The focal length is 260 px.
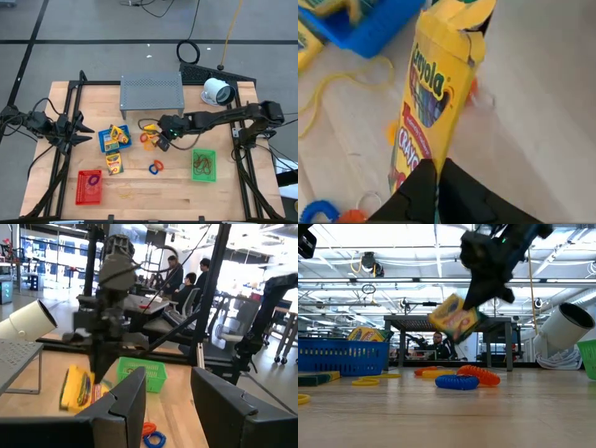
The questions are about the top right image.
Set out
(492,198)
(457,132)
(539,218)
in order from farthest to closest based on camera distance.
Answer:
(457,132)
(539,218)
(492,198)

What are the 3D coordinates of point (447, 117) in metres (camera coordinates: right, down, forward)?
(0.000, 0.002, 0.093)

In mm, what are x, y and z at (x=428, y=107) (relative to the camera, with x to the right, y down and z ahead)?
(-8, -2, 107)

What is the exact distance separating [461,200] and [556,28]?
0.221 meters

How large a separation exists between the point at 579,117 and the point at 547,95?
0.029 meters

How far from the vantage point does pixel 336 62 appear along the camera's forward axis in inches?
10.68

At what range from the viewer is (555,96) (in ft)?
0.760

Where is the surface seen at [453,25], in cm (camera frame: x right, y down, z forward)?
(0.2, -3.0, 9.5)

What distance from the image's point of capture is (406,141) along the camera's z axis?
0.127m

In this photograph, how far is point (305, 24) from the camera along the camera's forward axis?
0.282 metres

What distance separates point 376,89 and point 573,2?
19.4cm

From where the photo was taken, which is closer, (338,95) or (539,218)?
(539,218)

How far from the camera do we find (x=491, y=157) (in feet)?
0.739

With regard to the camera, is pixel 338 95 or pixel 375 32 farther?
pixel 338 95

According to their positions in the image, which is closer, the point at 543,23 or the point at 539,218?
the point at 539,218

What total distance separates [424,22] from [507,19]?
0.525 ft

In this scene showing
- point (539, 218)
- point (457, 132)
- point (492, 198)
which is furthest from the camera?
point (457, 132)

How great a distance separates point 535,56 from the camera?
24.3 centimetres

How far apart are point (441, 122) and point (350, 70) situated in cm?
20.2

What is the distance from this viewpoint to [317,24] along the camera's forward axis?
220 millimetres

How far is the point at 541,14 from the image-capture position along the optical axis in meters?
0.252

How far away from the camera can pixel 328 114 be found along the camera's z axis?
0.257 m

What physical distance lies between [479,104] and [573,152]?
8.2 cm
